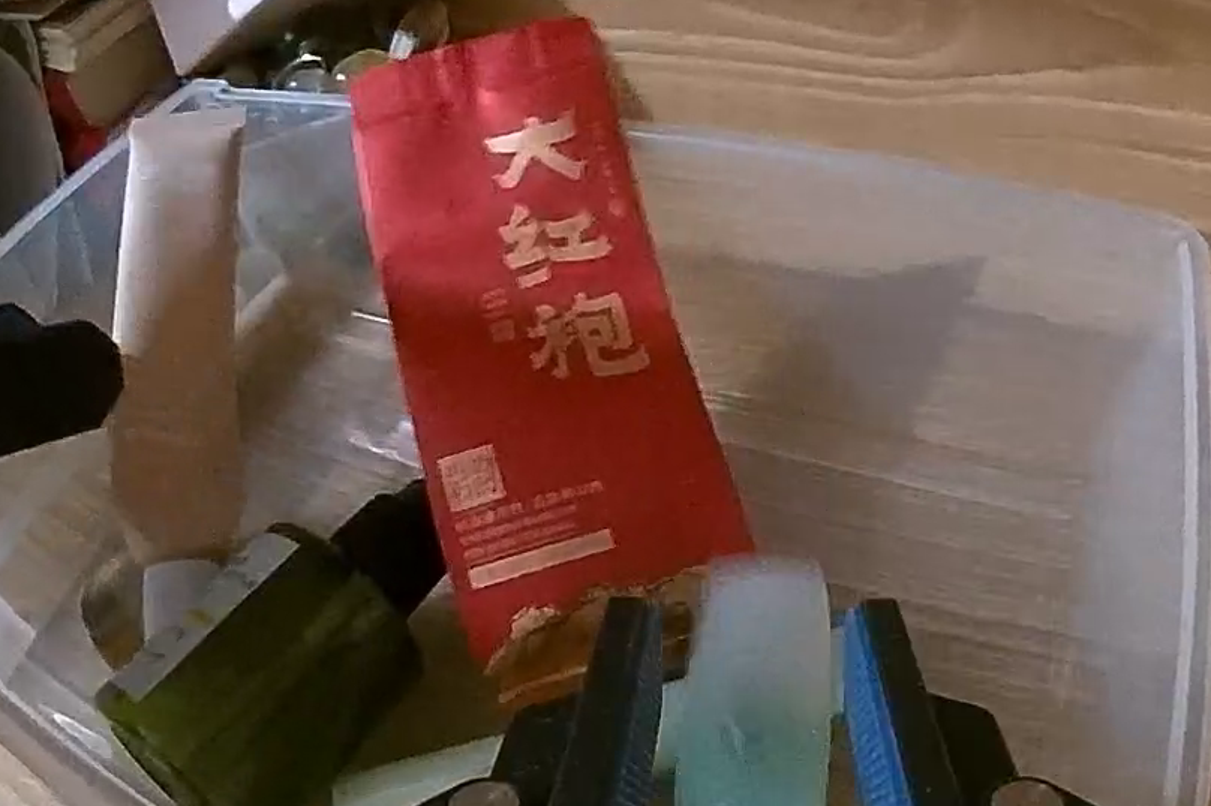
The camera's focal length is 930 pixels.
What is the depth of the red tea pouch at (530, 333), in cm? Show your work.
Physical size ≈ 5.4 cm
Edge pixels: (402, 372), (665, 292)
Size in the image = √((665 - 402)² + (372 - 292)²) = 275 px
Depth = focal length × physical size / size in the image = 930 × 5.4 / 275 = 18.3 cm
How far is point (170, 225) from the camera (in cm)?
19.2
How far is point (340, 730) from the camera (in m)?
0.14
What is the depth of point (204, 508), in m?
0.18
